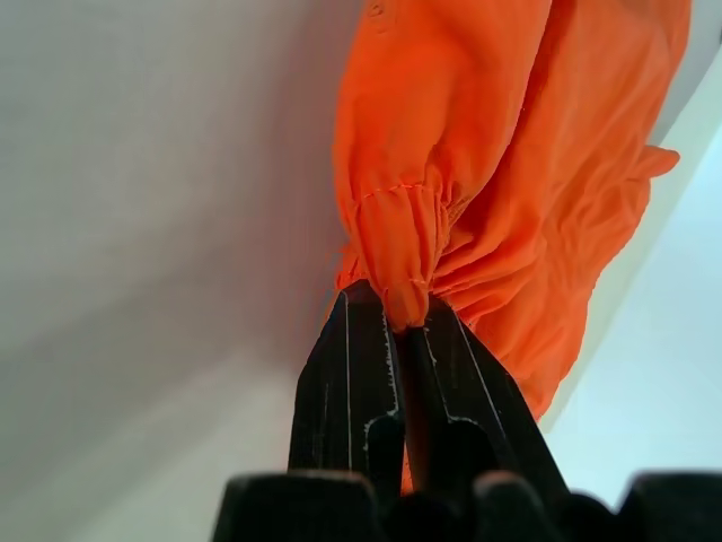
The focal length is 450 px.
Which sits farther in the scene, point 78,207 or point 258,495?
point 78,207

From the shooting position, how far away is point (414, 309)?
0.239 ft

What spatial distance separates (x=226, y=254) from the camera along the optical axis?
116mm

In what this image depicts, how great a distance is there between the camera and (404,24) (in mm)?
86

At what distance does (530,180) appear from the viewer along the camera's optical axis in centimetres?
11.7

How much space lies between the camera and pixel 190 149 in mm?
97

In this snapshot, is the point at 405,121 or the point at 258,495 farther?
the point at 405,121

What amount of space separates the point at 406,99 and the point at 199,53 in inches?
1.71

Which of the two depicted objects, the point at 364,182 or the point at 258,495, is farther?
the point at 364,182

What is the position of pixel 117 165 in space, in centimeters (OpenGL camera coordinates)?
(-4.7, 2.0, -8.8)

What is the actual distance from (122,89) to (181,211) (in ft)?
0.091

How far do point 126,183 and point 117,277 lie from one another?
0.021m

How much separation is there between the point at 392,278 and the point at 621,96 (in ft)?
0.547

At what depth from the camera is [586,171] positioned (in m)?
0.201

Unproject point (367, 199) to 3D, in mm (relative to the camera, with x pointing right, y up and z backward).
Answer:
(2, 12, -81)

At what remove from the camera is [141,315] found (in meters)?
0.107

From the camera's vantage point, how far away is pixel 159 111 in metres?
0.089

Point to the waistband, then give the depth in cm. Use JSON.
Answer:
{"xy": [395, 243], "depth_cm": 7.7}
